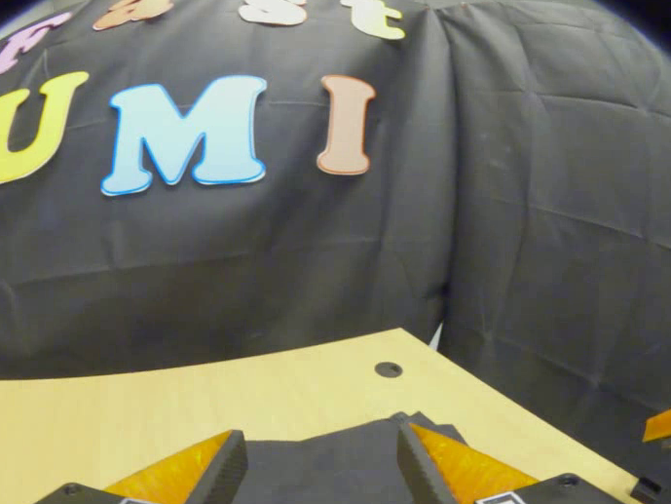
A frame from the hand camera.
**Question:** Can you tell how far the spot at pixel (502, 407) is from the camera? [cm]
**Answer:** It's 42.3 cm away.

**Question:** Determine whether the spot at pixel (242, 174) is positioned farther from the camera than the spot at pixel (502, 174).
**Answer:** no

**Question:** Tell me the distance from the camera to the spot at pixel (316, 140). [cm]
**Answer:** 70.9 cm, roughly.

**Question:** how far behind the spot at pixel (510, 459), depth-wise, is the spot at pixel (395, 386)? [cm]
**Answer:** Approximately 20.8 cm.

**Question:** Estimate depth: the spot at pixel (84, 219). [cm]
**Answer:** I'd estimate 49.0 cm.

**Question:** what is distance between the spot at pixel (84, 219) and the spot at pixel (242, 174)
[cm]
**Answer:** I get 36.8 cm.

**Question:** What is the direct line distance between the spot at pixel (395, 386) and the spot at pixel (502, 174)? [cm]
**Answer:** Straight line: 68.9 cm.

